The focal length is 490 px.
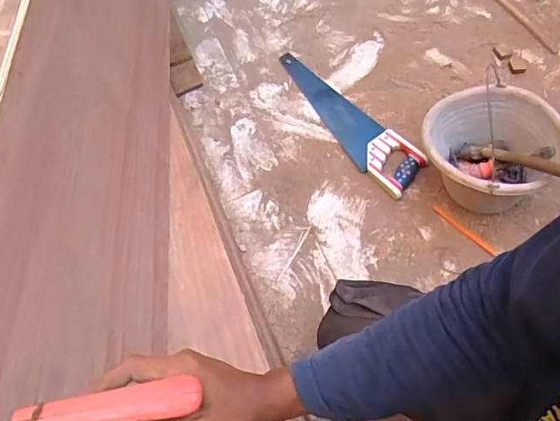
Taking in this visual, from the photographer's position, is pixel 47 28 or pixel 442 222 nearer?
pixel 47 28

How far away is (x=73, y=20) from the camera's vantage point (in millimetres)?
778

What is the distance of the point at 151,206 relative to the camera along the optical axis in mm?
868

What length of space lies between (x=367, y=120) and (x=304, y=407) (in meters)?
0.84

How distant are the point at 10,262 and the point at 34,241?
5.0 cm

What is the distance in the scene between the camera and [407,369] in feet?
1.34

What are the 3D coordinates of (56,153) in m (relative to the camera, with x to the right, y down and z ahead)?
(-0.270, -0.070, 0.630)

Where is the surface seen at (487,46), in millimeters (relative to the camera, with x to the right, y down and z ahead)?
(512, -407, 1140)

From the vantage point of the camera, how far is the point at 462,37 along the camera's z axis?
1.18 m

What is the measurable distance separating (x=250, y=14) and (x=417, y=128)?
2.212 ft

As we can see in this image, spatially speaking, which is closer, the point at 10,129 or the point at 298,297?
the point at 10,129

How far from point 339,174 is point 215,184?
28.5cm

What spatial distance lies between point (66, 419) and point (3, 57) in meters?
0.42

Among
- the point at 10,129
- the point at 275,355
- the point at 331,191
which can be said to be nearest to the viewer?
the point at 10,129

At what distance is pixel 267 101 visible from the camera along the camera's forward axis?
1.25m

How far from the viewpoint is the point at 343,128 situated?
114.9 cm

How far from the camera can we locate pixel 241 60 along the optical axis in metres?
1.36

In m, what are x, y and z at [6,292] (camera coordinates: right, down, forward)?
(-0.258, 0.077, 0.508)

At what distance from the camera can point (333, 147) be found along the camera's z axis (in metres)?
1.13

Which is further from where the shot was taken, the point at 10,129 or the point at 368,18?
the point at 368,18

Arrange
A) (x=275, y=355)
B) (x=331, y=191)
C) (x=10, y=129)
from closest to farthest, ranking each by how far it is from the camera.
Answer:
1. (x=10, y=129)
2. (x=275, y=355)
3. (x=331, y=191)

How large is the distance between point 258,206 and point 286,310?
0.25 m

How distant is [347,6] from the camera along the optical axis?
139.3 centimetres
